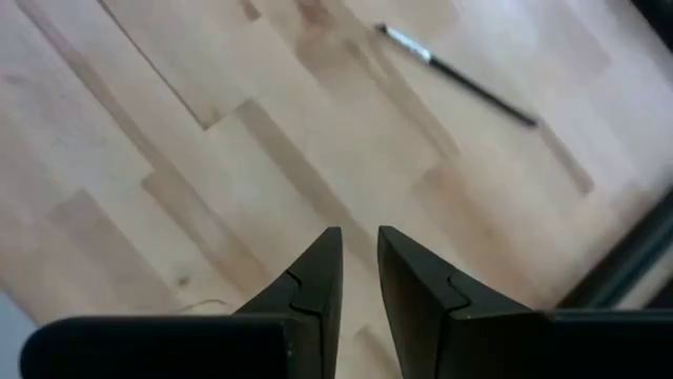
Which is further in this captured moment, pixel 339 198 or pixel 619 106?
pixel 619 106

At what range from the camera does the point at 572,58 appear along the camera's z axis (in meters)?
0.29

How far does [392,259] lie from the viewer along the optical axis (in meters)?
0.09

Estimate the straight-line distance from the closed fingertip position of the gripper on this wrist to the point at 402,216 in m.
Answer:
0.16

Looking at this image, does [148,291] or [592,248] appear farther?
[592,248]

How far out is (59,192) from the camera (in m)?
0.23

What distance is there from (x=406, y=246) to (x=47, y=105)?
0.888 feet

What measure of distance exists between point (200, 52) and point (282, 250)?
0.16 metres

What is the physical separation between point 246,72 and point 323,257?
0.688ft

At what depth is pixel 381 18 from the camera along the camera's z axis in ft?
0.88

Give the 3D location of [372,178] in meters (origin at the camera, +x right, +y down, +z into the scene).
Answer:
(0.028, -0.009, 0.260)

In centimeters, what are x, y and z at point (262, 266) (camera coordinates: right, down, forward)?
(-5.3, 5.5, 24.5)

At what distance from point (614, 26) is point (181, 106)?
1.211ft

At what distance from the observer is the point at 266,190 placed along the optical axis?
0.25 meters

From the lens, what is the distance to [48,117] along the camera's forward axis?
9.17 inches

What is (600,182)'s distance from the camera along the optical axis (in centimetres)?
28.6

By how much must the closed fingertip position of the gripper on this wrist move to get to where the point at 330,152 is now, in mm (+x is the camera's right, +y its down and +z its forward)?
(-14, -47, 148)

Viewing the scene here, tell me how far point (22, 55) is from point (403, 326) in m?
0.30

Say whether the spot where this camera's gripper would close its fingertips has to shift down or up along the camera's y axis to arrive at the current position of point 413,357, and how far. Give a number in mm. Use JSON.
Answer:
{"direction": "down", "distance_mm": 19}

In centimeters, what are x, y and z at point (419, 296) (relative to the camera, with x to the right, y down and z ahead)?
(1.7, 2.2, 7.1)

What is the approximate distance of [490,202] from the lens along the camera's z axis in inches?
10.70

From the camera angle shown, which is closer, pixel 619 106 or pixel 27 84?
pixel 27 84

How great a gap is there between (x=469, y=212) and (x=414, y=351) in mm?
213

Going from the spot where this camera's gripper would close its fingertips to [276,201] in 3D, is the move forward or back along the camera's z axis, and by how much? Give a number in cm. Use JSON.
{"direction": "forward", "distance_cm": 14.0}

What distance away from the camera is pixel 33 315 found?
0.23 m
